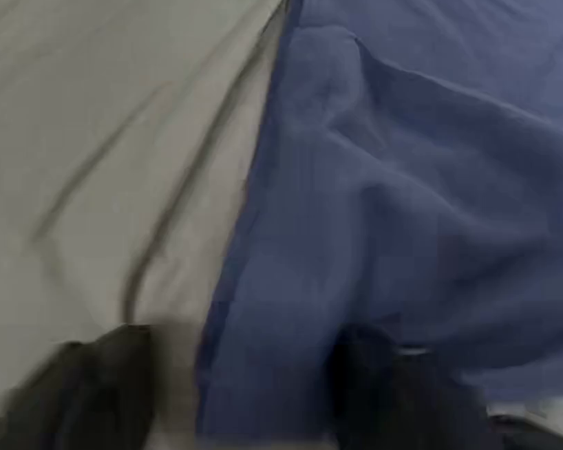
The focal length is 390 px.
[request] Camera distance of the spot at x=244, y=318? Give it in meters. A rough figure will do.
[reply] around 0.11 m
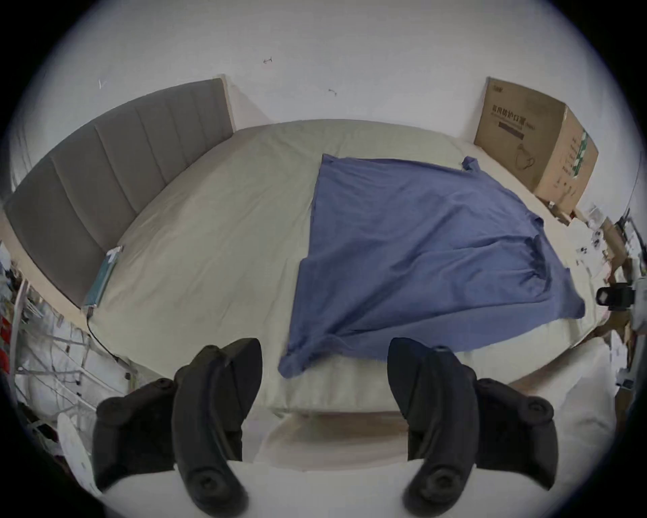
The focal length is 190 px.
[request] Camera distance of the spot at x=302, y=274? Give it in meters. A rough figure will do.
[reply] around 0.24 m
